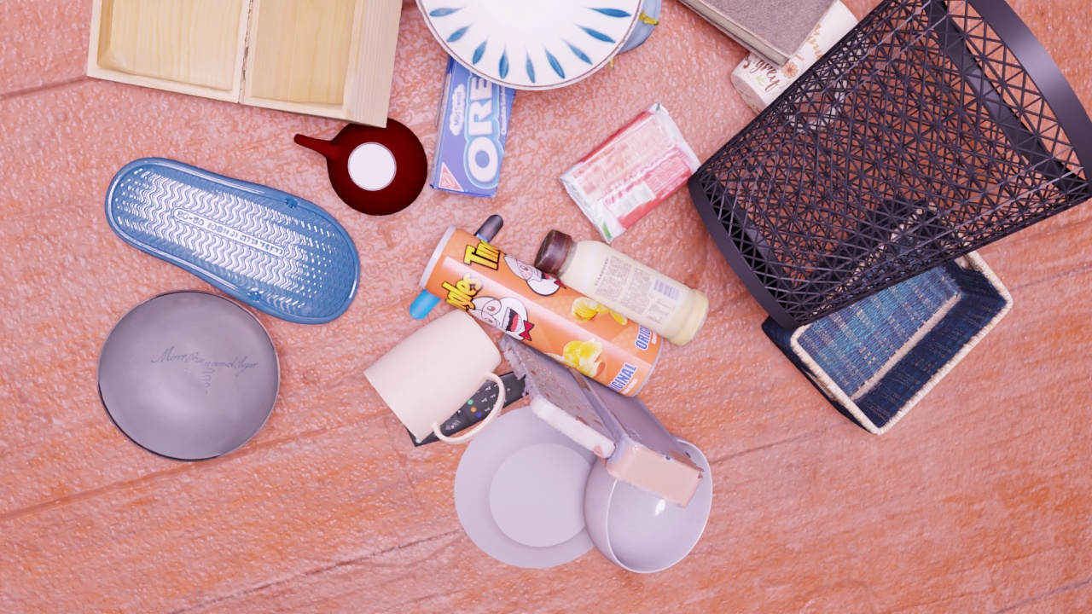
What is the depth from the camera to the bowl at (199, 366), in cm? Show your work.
Edges: (97, 375), (279, 375)
Physical span across the view ≈ 15.9 cm
Span in the image = 279 − 97 = 182 px
Focal length ≈ 780 px
Depth = focal length × physical span / span in the image = 780 × 15.9 / 182 = 68.1 cm
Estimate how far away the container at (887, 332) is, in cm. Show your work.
Edges: (827, 398), (979, 255)
Physical span across the view ≈ 20.3 cm
Span in the image = √((979 − 827)² + (398 − 255)²) = 209 px
Depth = focal length × physical span / span in the image = 780 × 20.3 / 209 = 75.8 cm
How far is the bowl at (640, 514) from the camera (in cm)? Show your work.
Edges: (676, 437), (676, 564)
Physical span across the view ≈ 12.2 cm
Span in the image = 564 − 437 = 127 px
Depth = focal length × physical span / span in the image = 780 × 12.2 / 127 = 74.9 cm
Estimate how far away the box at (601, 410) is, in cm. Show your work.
Edges: (501, 339), (695, 494)
Physical span across the view ≈ 20.9 cm
Span in the image = √((695 − 501)² + (494 − 339)²) = 248 px
Depth = focal length × physical span / span in the image = 780 × 20.9 / 248 = 65.7 cm
